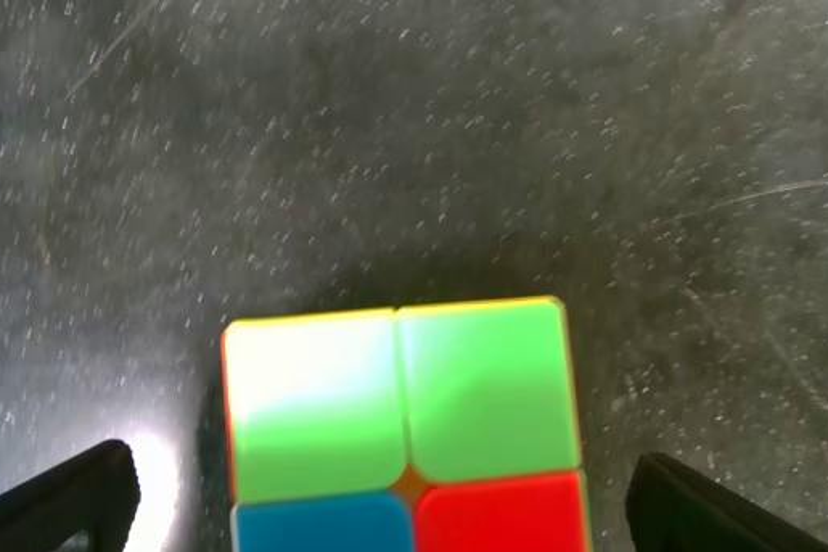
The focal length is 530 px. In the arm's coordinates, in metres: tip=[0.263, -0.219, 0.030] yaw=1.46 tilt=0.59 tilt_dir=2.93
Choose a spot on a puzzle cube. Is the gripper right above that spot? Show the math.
Puzzle cube: pixel (405, 401)
Going straight down, the gripper lands at: (384, 456)
Error right in the image: about 0.001 m
Error up in the image: about 0.013 m
Image right, in the arm's axes = (cos(yaw), sin(yaw)) = (cos(1.46), sin(1.46)) = (0.111, 0.994)
Image up, in the arm's axes = (-sin(yaw), cos(yaw)) = (-0.994, 0.111)
Move = error right * image right + error up * image up = 0.001 * (0.111, 0.994) + 0.013 * (-0.994, 0.111) = (-0.013, 0.002) m
Target = tip + move = (0.263, -0.219) + (-0.013, 0.002) = (0.250, -0.217) m
Length of the move = sqrt((-0.013)^2 + 0.002^2) = 0.013 m
Lined up (within 0.02 m)? 0.013 < 0.02, so yes
